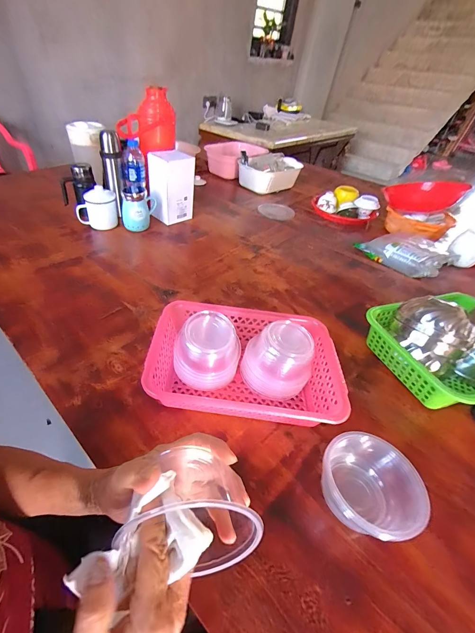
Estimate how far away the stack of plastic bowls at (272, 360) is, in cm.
49.1
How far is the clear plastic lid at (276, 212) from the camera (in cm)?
117.5
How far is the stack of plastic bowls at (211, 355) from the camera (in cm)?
49.8
